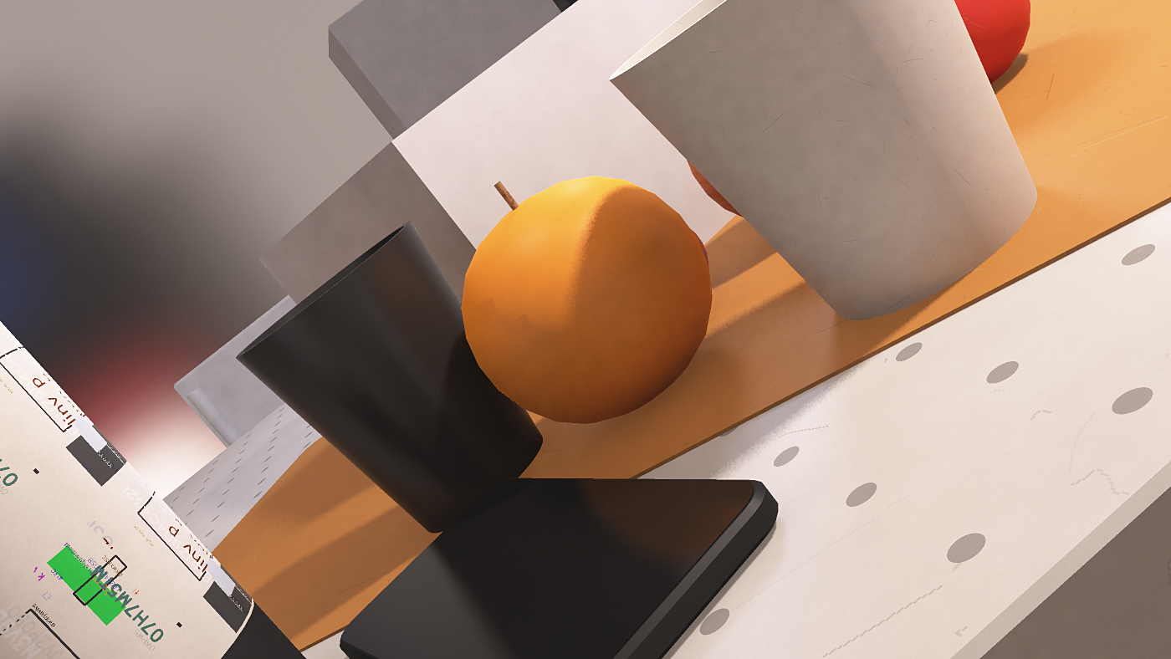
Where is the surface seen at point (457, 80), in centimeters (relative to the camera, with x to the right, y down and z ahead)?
(-37.1, -72.4, 331.0)

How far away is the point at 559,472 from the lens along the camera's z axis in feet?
1.23

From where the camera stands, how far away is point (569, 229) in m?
0.34

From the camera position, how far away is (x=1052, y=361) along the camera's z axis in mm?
231

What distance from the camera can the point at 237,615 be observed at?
0.30m

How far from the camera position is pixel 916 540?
0.21m

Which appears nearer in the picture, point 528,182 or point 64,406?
point 64,406

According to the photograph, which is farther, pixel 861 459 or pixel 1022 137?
pixel 1022 137

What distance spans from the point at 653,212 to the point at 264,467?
0.57m

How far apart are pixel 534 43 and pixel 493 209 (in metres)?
0.08

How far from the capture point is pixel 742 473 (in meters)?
0.28

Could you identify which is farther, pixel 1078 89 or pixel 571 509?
pixel 1078 89

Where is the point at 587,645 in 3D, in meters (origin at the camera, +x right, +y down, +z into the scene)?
(0.000, 0.066, 0.237)

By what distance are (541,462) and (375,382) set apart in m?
0.07

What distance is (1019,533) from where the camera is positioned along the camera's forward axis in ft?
0.62

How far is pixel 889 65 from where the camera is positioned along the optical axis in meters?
0.27

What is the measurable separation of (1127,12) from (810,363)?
0.630 feet
